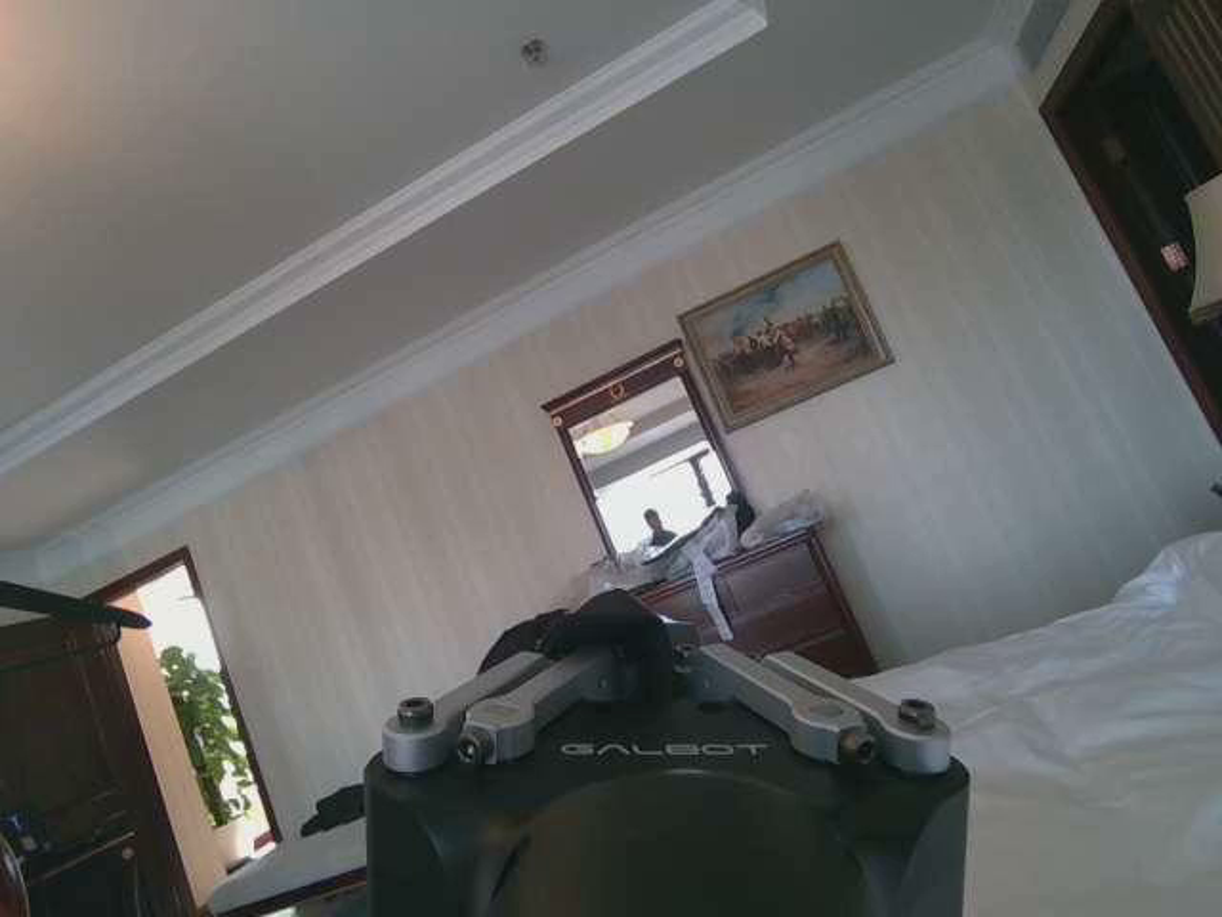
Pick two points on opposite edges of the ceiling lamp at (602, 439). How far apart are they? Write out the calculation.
True span ≈ 27.8 cm
Edges: (578, 449), (631, 429)
Span in the image = √((631 − 578)² + (449 − 429)²) = 57 px
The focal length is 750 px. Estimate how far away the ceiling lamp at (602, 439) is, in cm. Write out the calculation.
Depth = focal length × true span / span in the image = 750 × 27.8 / 57 = 365.8 cm
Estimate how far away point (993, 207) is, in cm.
318.0
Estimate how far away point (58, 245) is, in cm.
236.2
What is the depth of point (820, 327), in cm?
336.5
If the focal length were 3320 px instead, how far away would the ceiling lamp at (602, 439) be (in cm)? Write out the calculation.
Depth = focal length × true span / span in the image = 3320 × 27.8 / 57 = 1619.2 cm
